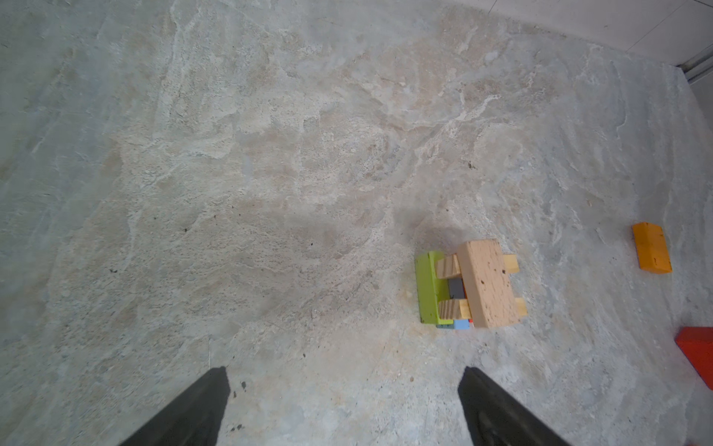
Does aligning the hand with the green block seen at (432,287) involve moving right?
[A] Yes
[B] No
A
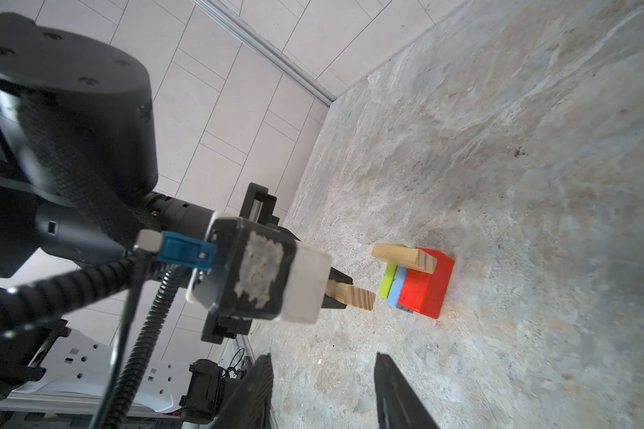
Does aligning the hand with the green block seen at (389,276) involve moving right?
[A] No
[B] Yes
B
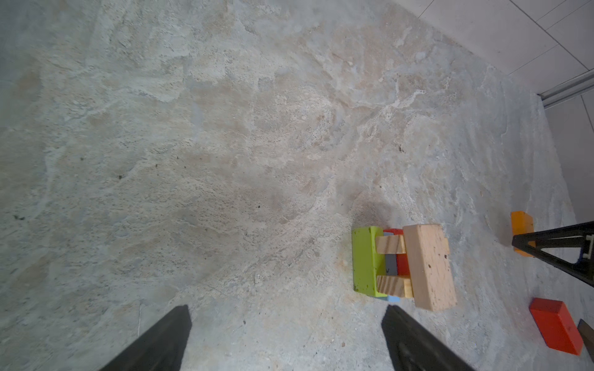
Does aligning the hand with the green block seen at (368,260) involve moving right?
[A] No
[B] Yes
B
